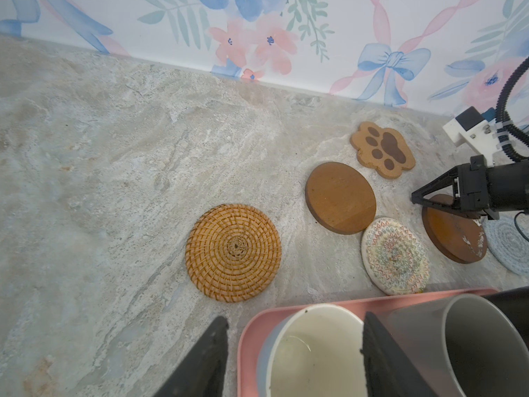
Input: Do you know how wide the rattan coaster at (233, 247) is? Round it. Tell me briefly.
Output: Around 11 cm across.
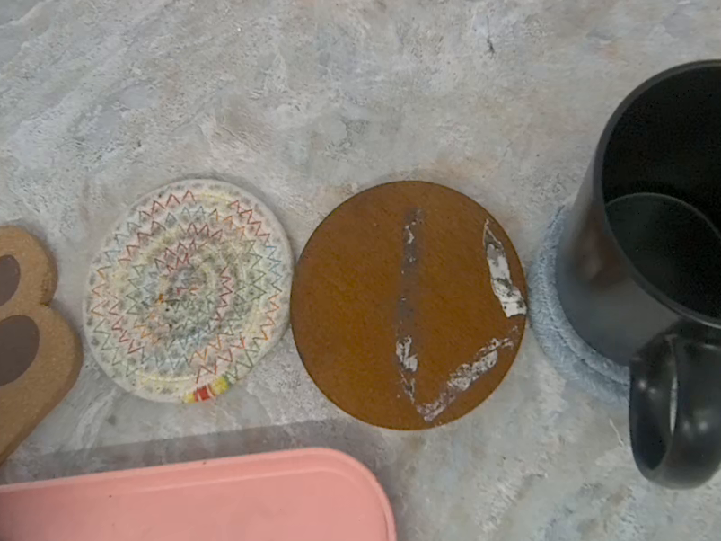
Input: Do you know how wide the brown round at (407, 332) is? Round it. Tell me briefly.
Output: Around 11 cm across.
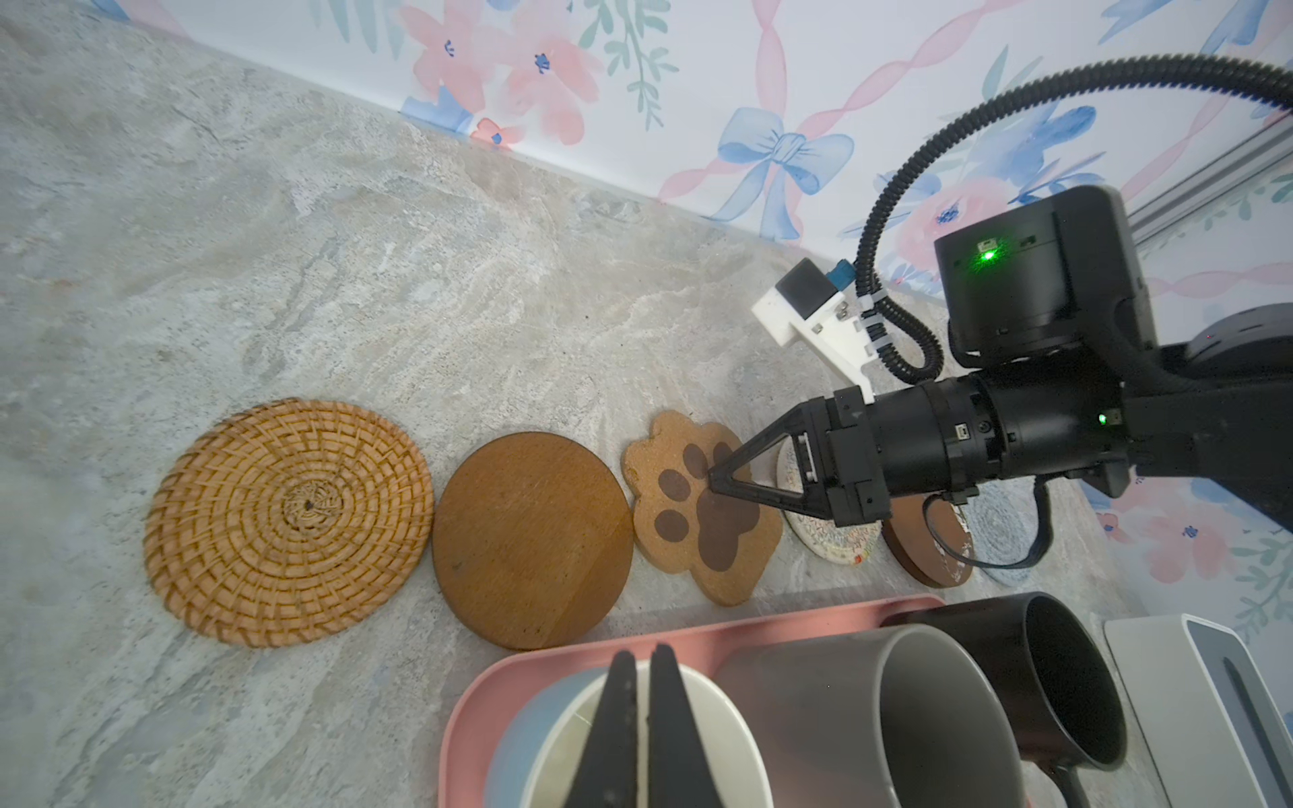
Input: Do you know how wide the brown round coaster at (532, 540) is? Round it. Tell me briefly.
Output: Around 11 cm across.
